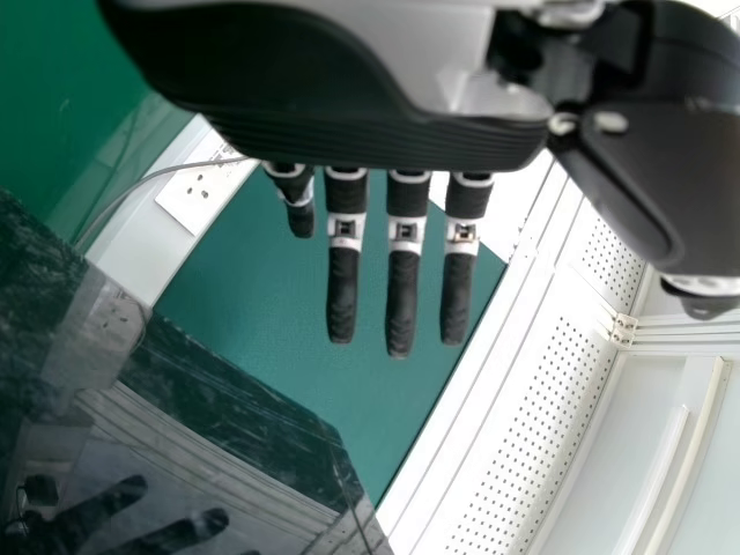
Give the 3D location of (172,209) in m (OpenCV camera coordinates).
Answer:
(-0.280, -0.075, 0.571)

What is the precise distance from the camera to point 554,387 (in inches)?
30.56

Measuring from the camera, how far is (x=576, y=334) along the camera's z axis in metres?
0.81

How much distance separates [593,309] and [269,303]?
0.62 meters

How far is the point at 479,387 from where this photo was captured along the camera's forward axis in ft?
2.40

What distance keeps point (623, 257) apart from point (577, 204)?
16.3 centimetres

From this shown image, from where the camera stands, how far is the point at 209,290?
2.042ft

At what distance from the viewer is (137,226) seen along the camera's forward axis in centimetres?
55.0

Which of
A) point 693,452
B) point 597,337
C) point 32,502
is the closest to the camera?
point 32,502

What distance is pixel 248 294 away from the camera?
641 millimetres

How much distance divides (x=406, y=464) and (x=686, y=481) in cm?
45.6

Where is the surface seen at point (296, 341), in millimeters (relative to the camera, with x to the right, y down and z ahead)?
(-123, 115, 659)

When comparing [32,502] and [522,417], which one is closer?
[32,502]

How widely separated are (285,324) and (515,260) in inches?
16.68

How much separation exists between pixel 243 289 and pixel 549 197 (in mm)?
602

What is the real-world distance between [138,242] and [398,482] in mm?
529

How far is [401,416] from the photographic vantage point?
69.2 cm

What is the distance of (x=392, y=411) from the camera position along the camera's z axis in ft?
2.26

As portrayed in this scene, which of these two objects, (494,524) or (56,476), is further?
(494,524)

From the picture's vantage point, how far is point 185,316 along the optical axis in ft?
1.97

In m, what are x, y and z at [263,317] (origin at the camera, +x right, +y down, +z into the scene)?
(-0.170, 0.077, 0.645)

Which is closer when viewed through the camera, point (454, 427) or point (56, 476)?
point (56, 476)

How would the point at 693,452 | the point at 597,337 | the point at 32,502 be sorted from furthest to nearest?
1. the point at 597,337
2. the point at 693,452
3. the point at 32,502
